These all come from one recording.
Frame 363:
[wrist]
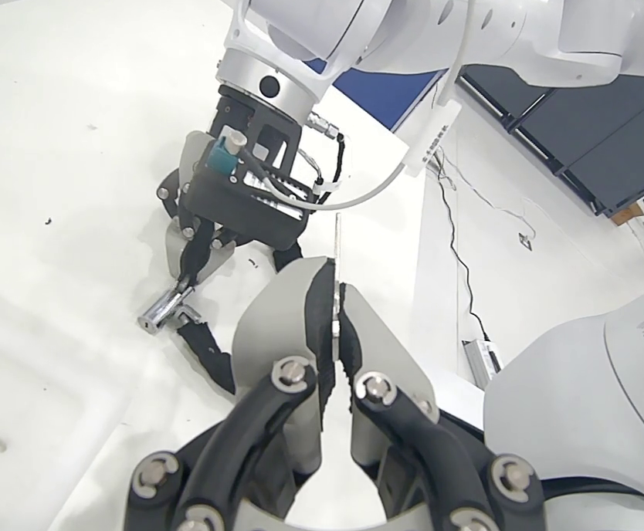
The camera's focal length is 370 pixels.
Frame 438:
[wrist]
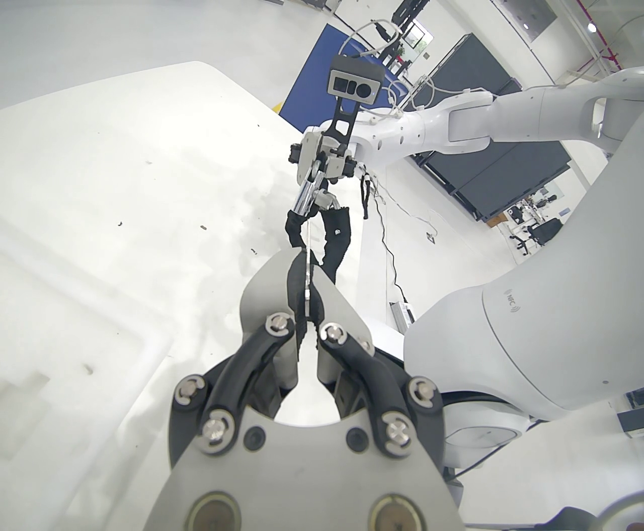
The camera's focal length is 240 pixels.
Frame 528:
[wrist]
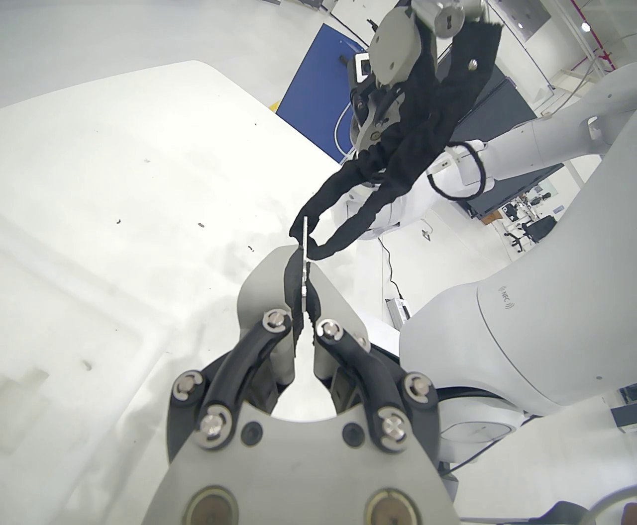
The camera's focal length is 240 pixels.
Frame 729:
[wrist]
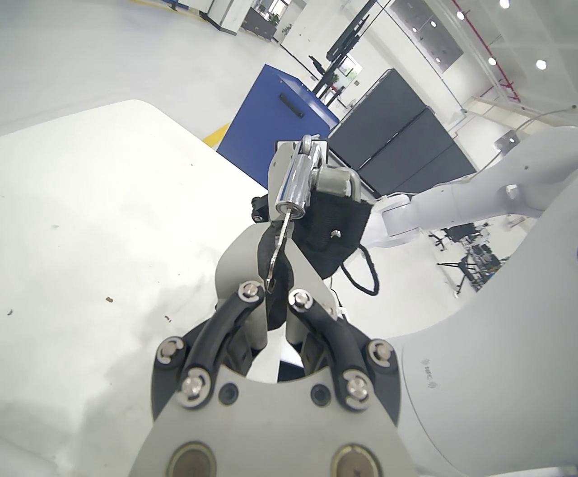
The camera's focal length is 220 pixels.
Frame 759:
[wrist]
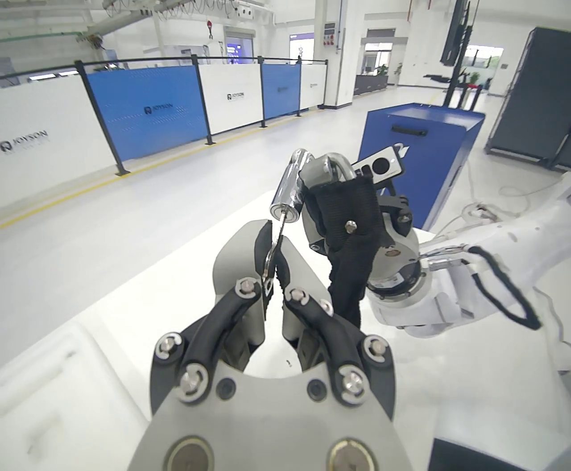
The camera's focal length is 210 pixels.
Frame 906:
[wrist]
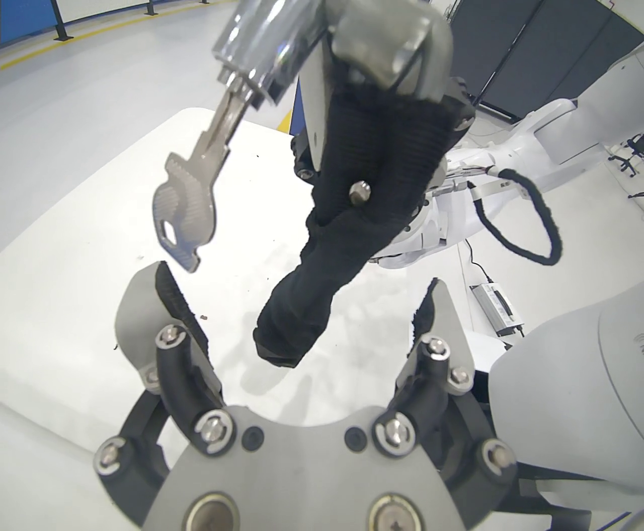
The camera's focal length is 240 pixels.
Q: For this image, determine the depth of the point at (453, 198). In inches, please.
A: 9.5
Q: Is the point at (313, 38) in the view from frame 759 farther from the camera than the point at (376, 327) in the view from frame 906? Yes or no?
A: Yes
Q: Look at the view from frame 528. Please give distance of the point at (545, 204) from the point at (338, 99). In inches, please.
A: 243.1
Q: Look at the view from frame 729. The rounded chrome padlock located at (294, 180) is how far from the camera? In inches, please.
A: 5.3
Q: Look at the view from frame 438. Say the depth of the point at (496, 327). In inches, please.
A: 13.0
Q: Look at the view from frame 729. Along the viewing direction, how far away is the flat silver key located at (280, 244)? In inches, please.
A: 4.8
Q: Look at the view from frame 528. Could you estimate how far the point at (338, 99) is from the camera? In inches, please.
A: 40.4
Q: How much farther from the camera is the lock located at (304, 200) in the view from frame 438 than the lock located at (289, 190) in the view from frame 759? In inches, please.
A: 4.6
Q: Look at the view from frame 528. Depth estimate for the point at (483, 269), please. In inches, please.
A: 127.7
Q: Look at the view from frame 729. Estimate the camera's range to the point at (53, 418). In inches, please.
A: 7.5
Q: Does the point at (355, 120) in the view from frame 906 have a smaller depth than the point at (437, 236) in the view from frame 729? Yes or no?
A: Yes
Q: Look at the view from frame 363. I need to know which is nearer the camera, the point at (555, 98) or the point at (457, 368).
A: point at (457, 368)
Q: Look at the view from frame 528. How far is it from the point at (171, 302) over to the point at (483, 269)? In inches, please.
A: 157.0
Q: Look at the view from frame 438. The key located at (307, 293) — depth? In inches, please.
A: 4.4
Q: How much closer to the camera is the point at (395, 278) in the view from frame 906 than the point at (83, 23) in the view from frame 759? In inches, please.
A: 97.2
